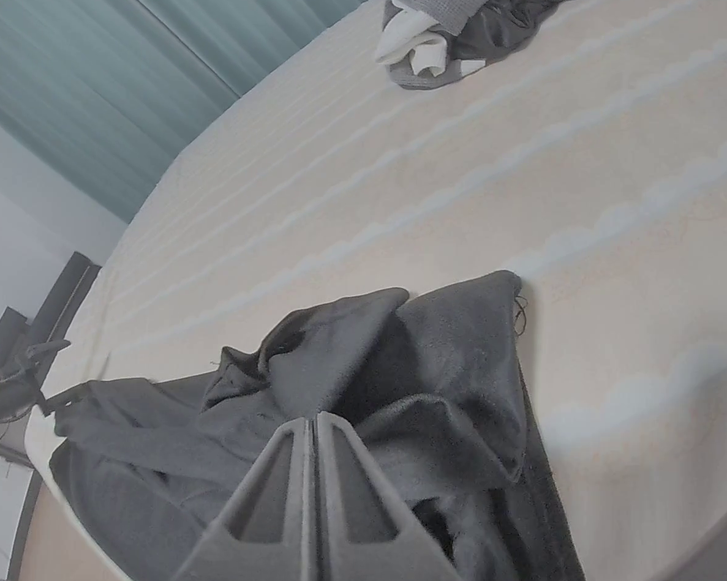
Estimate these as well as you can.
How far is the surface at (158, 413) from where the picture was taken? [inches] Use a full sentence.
From the lens, the surface at (158, 413) is about 9.7 in away.
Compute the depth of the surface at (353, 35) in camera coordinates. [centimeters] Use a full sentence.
Along the camera's viewing axis, the surface at (353, 35) is 63.1 cm out.
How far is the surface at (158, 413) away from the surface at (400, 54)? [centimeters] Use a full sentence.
From the surface at (158, 413) to the surface at (400, 54) it is 43.0 cm.
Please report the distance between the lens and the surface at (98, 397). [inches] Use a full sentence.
The surface at (98, 397) appears at a camera distance of 13.0 in.
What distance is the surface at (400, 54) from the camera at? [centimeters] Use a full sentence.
From the viewpoint of this photo, the surface at (400, 54) is 28.1 cm away.
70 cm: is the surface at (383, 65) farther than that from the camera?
nope
